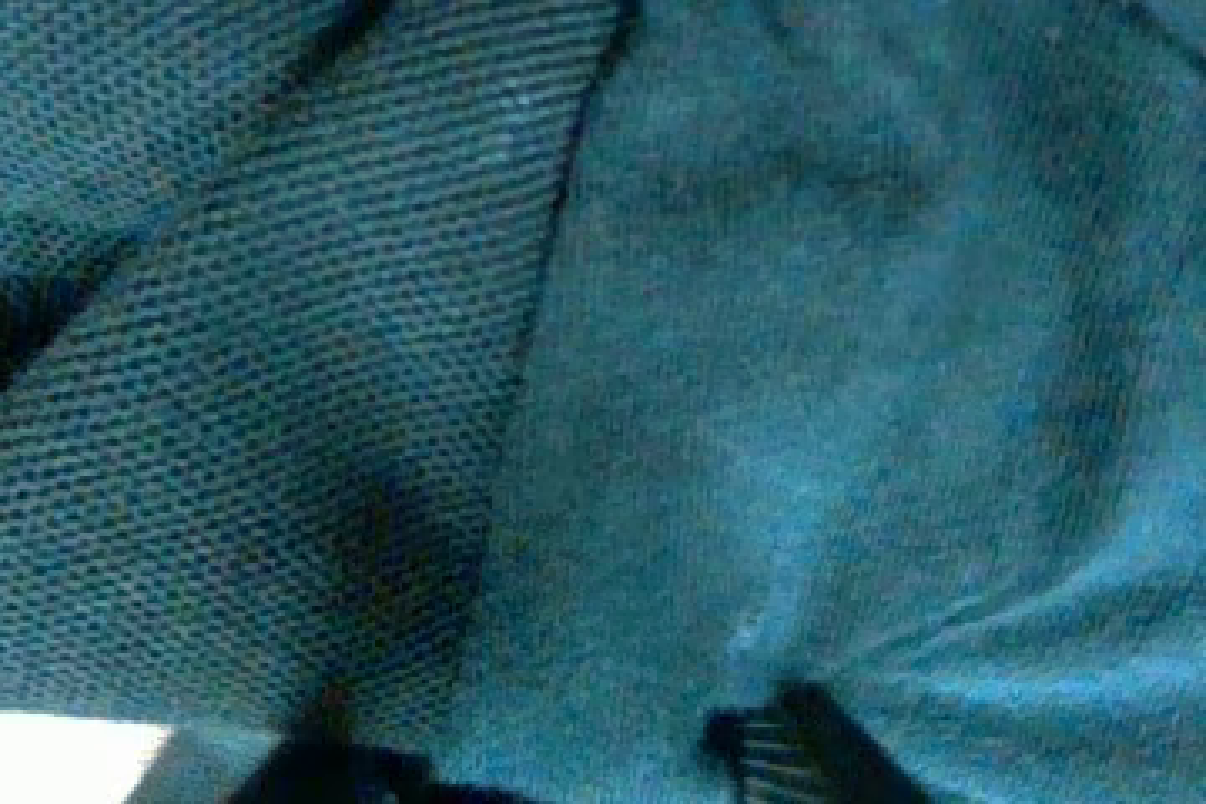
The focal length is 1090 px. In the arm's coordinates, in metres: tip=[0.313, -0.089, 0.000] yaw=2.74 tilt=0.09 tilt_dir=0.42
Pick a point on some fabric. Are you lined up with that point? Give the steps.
Fabric: pixel (541, 222)
Where the gripper would land: (577, 703)
Gap right in the picture ~ -0.003 m
Gap up in the picture ~ 0.045 m
Picture right, in the arm's axes = (cos(yaw), sin(yaw)) = (cos(2.74), sin(2.74)) = (-0.920, 0.391)
Picture up, in the arm's axes = (-sin(yaw), cos(yaw)) = (-0.391, -0.920)
Move = gap right * picture right + gap up * picture up = -0.003 * (-0.920, 0.391) + 0.045 * (-0.391, -0.920) = (-0.015, -0.043) m
Goal = tip + move = (0.313, -0.089) + (-0.015, -0.043) = (0.298, -0.132) m
Distance to move = sqrt((-0.015)**2 + (-0.043)**2) = 0.046 m
Lined up (within 0.02 m)? 0.046 >= 0.02, so no
